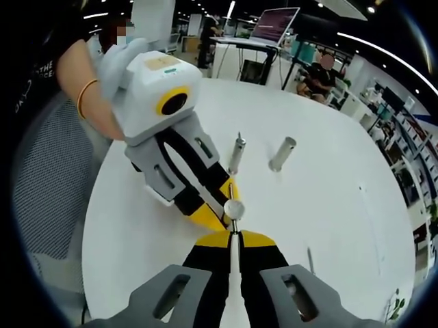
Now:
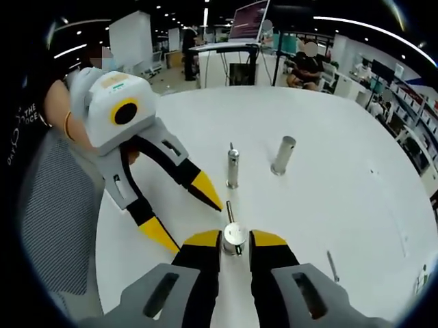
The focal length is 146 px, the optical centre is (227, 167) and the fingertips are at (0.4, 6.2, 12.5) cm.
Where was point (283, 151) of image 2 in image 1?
[283, 149]
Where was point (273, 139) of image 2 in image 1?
[275, 139]
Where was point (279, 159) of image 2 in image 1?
[278, 156]
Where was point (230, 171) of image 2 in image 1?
[233, 158]
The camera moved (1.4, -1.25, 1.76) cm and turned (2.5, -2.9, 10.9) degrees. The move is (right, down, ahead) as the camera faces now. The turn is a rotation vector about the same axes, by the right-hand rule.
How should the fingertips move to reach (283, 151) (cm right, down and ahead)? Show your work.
Match in image 1: (283, 149)
Lens distortion: small
With the camera's turn undone = (283, 149) rotated by (-2.5, 2.9, -10.9) degrees = (287, 144)
Disparity in y = 144 - 151 = -7 px, too small to triangulate
Estimated depth ≈ 19.0 cm
Right of the camera ≈ 7.7 cm
Down from the camera ≈ -2.2 cm
From the fingertips = (right, down, depth) - fingertips = (7.7, -2.2, 19.0) - (0.4, 6.2, 12.5) = (7.3, -8.4, 6.5) cm
Between the fingers? no
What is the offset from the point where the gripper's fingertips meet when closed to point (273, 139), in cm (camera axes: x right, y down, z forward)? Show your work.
Match in image 1: (275, 139)
Lens distortion: small
With the camera's turn undone = (275, 139) rotated by (-2.5, 2.9, -10.9) degrees = (277, 136)
Disparity in x = 277 - 273 = 4 px, too small to triangulate
Estimated depth ≈ 28.1 cm
Right of the camera ≈ 9.2 cm
Down from the camera ≈ -5.6 cm
From the fingertips = (right, down, depth) - fingertips = (9.2, -5.6, 28.1) - (0.4, 6.2, 12.5) = (8.8, -11.8, 15.6) cm
Between the fingers? no
